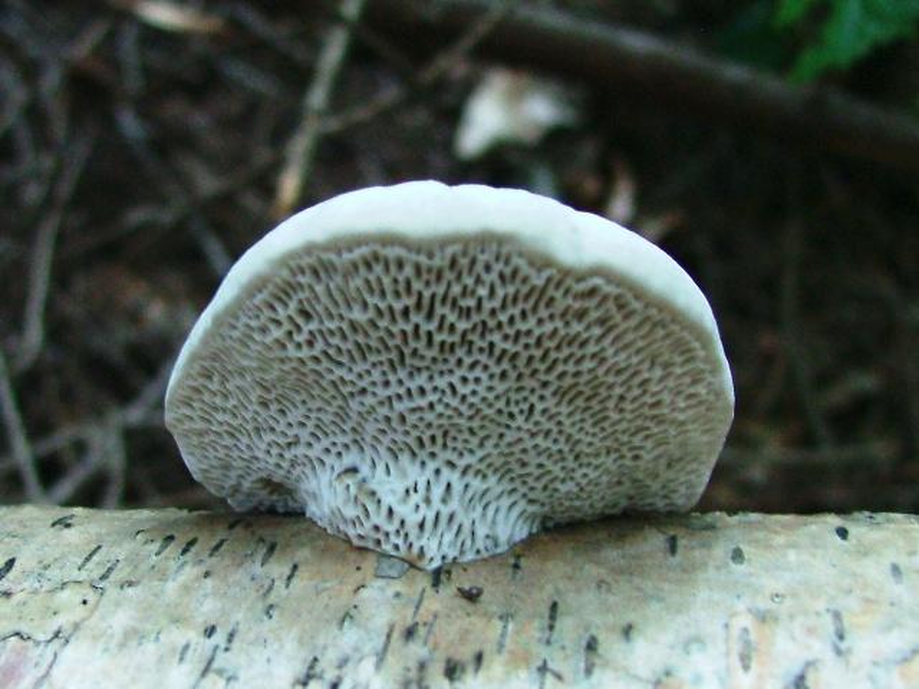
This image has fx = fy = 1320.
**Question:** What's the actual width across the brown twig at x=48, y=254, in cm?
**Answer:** Somewhere near 0.4 cm.

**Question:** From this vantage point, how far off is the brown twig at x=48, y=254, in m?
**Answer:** The brown twig at x=48, y=254 sits about 0.278 m away.

